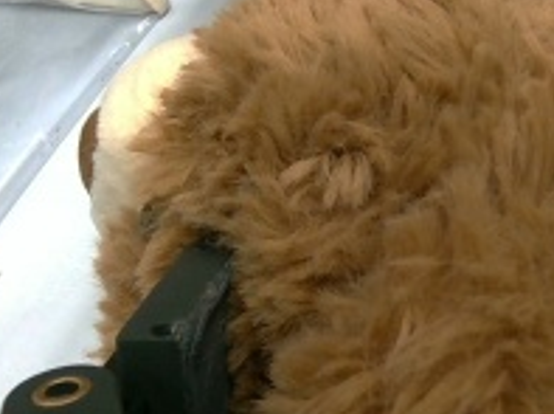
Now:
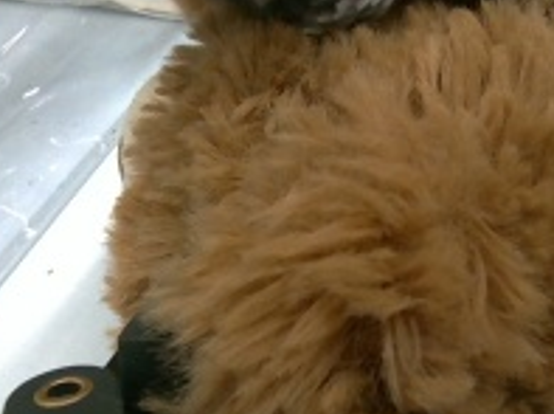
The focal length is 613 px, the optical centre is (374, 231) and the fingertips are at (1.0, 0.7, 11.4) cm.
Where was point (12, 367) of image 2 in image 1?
out of view
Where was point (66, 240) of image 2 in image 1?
[13, 240]
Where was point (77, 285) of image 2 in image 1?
[28, 286]
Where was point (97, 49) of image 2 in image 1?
[36, 47]
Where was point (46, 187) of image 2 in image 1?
out of view
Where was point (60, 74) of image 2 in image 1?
[0, 74]
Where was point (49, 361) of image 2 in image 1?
[3, 365]
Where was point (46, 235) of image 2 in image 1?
out of view
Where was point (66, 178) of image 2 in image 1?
[10, 179]
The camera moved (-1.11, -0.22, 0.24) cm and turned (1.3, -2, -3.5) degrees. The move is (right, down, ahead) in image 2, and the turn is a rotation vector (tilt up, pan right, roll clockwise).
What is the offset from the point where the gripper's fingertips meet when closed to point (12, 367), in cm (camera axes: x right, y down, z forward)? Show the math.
In image 1: out of view, so can't triangulate
Estimated depth ~ 20.4 cm
Right of the camera ~ -12.2 cm
Down from the camera ~ 4.6 cm
Offset = (right, down, depth) - fingertips = (-12.2, 4.6, 20.4) - (1.0, 0.7, 11.4) = (-13.2, 3.9, 9.0) cm
Between the fingers? no
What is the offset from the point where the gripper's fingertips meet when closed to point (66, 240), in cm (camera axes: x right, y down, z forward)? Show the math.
In image 1: (13, 240)
Lens distortion: small
Corrected for the turn = (13, 240) rotated by (-1.3, 2, 3.5) degrees = (41, 233)
Shift in x = 41 - 66 = -25 px
Pixels from centre = 41 - 374 = -333 px
Depth = (focal length * move right - pixels from centre * move ahead) / shift = (613 * (-1.11) - (-333) * 0.24) / (-25) = (-680.43 - (-79.92)) / (-25) = -600.51 / (-25) = 24.0 cm
Right of the camera = (x - centre x) * depth / focal length = (66 - 374) * 24.0 / 613 = -12.1 cm
Down from the camera = (y - centre y) * depth / focal length = (240 - 231) * 24.0 / 613 = 0.4 cm
Offset = (right, down, depth) - fingertips = (-12.1, 0.4, 24.0) - (1.0, 0.7, 11.4) = (-13.1, -0.3, 12.6) cm
Between the fingers? no
